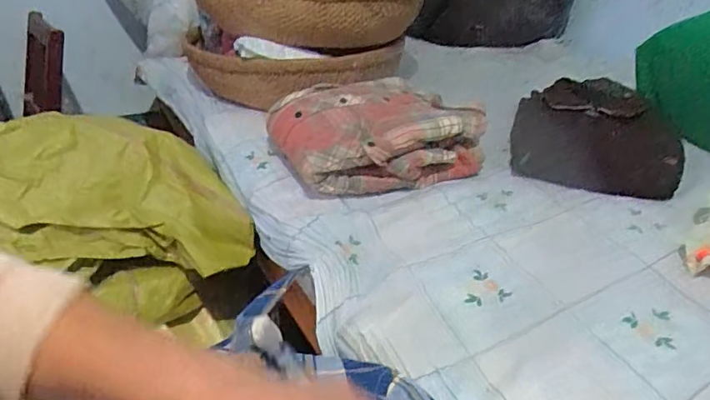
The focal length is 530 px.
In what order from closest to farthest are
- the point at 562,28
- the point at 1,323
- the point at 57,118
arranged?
the point at 1,323 → the point at 57,118 → the point at 562,28

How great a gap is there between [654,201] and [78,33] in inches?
52.04

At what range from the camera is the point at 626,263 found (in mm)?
651

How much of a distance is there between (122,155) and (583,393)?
72.4 centimetres

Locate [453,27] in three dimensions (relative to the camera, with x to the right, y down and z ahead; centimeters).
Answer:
(28.1, -48.9, 151.3)

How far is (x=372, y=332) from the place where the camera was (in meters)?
0.57

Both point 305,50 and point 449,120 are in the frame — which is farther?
point 305,50

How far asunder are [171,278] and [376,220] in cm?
32.5

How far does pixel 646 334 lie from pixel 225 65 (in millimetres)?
808

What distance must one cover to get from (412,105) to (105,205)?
51.0 centimetres

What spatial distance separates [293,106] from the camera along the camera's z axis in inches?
33.25

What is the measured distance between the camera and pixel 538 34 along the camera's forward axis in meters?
1.51

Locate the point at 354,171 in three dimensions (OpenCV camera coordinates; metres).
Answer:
(-0.001, -0.042, 0.773)

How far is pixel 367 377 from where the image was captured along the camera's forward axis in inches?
16.32

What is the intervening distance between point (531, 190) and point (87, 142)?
27.13 inches

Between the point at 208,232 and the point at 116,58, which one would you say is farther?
the point at 116,58

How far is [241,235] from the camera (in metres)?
0.82

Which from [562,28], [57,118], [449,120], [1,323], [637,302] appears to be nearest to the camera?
[1,323]

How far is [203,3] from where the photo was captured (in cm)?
98.3

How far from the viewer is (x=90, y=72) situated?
4.522 ft

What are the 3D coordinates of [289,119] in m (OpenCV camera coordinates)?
(-0.100, -0.123, 0.816)

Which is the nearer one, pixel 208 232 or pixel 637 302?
pixel 637 302

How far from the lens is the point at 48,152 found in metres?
0.82
